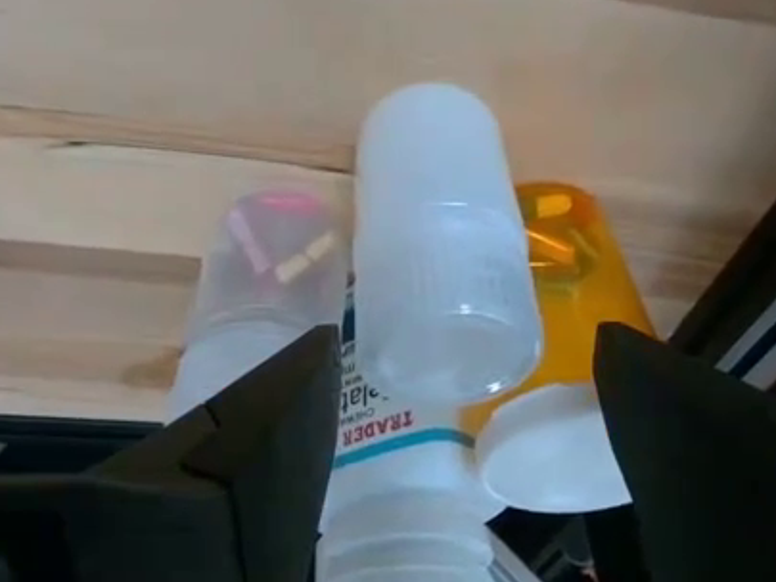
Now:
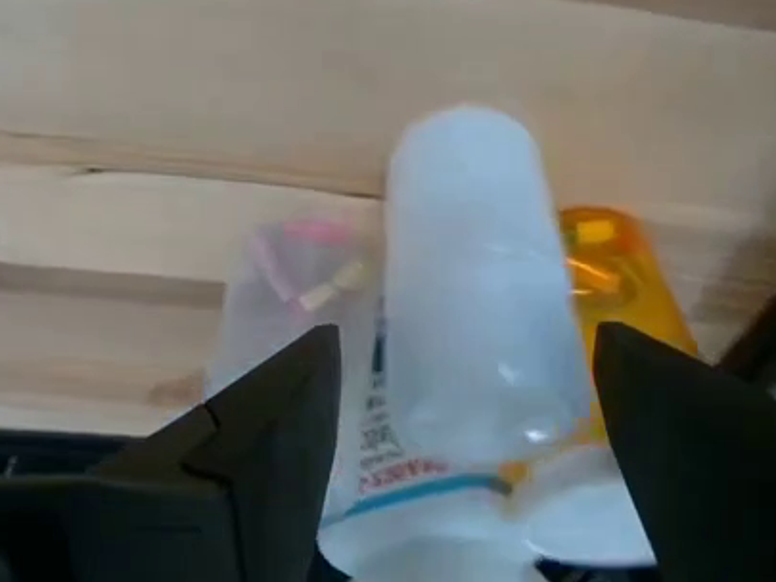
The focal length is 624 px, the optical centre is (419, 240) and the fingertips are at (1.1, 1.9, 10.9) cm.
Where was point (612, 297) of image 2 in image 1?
[568, 269]
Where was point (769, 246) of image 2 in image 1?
[713, 222]
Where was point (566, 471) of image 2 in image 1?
[524, 414]
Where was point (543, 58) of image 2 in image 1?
[501, 38]
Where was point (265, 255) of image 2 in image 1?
[241, 228]
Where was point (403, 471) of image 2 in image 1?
[372, 430]
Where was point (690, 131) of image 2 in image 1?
[637, 109]
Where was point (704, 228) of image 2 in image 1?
[652, 203]
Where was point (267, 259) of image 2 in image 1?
[243, 231]
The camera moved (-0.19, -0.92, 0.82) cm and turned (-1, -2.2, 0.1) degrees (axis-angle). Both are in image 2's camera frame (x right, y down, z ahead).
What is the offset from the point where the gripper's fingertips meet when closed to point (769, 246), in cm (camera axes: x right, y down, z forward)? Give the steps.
Match in image 1: (713, 222)
Lens distortion: small
Corrected for the turn = (713, 222) rotated by (1, 2.2, -0.1) degrees = (743, 210)
Shift in y = 210 - 246 = -36 px
Pixels from centre = 210 - 240 = -30 px
Depth = (focal length · move down - pixels from centre · move ahead) / shift = (624 · (-0.92) - (-30) · 0.82) / (-36) = (-574.08 - (-24.6)) / (-36) = -549.48 / (-36) = 15.3 cm
Right of the camera = (x - centre x) · depth / focal length = (769 - 419) · 15.3 / 624 = 8.6 cm
Down from the camera = (y - centre y) · depth / focal length = (246 - 240) · 15.3 / 624 = 0.1 cm
From the fingertips = (right, down, depth) - fingertips = (8.6, 0.1, 15.3) - (1.1, 1.9, 10.9) = (7.5, -1.8, 4.4) cm
Between the fingers? no
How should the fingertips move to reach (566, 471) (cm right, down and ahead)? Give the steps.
Match in image 1: (524, 414)
Lens distortion: small
Corrected for the turn = (524, 414) rotated by (1, 2.2, -0.1) degrees = (549, 403)
Shift in y = 403 - 471 = -68 px
Pixels from centre = 403 - 240 = 163 px
Depth = (focal length · move down - pixels from centre · move ahead) / shift = (624 · (-0.92) - 163 · 0.82) / (-68) = (-574.08 - 133.66) / (-68) = -707.74 / (-68) = 10.4 cm
Right of the camera = (x - centre x) · depth / focal length = (566 - 419) · 10.4 / 624 = 2.4 cm
Down from the camera = (y - centre y) · depth / focal length = (471 - 240) · 10.4 / 624 = 3.9 cm
From the fingertips = (right, down, depth) - fingertips = (2.4, 3.9, 10.4) - (1.1, 1.9, 10.9) = (1.3, 2.0, -0.5) cm
Between the fingers? maybe
